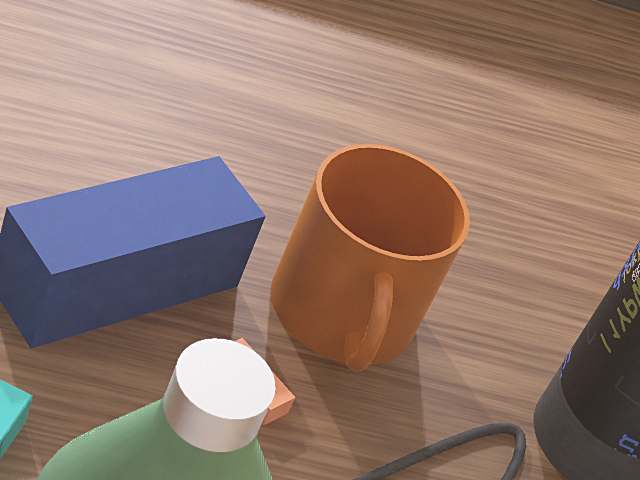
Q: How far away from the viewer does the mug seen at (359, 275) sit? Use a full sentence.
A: Along the camera's viewing axis, the mug seen at (359, 275) is 87.2 cm out.
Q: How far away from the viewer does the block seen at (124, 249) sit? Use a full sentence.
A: Along the camera's viewing axis, the block seen at (124, 249) is 84.4 cm out.
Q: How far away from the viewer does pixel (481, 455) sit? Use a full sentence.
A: Along the camera's viewing axis, pixel (481, 455) is 90.2 cm out.
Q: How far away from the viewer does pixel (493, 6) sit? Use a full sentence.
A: Along the camera's viewing axis, pixel (493, 6) is 123.1 cm out.
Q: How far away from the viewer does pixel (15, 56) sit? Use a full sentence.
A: Along the camera's viewing axis, pixel (15, 56) is 101.8 cm out.
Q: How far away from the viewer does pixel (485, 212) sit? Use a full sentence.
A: Along the camera's viewing axis, pixel (485, 212) is 105.4 cm out.
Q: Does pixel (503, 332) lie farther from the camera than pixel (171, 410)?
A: yes
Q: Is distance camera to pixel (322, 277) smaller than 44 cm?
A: no
